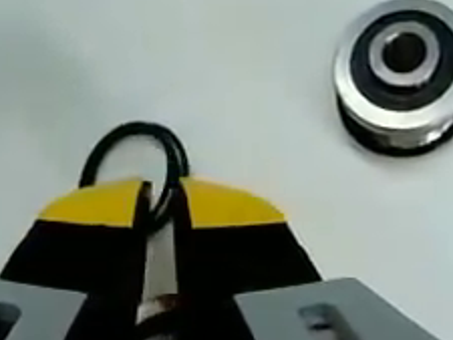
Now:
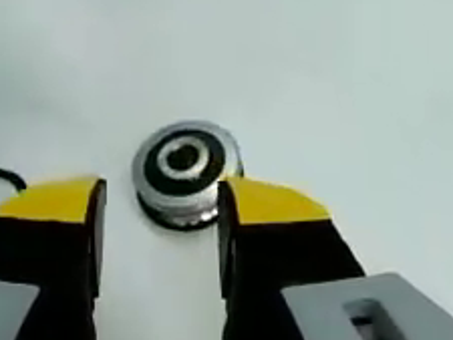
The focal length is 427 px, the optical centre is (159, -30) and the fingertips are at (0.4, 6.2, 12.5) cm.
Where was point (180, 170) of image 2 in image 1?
[402, 73]
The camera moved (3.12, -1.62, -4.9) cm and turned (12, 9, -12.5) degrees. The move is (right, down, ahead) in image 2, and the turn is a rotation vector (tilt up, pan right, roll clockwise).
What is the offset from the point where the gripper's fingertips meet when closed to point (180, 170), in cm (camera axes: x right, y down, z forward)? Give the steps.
Match in image 1: (402, 73)
Lens distortion: too large to triangulate
Estimated depth: about 14.5 cm
Right of the camera: about 0.8 cm
Down from the camera: about 7.4 cm
From the fingertips = (right, down, depth) - fingertips = (0.8, 7.4, 14.5) - (0.4, 6.2, 12.5) = (0.4, 1.2, 2.0) cm
Is that point where the fingertips would close? no
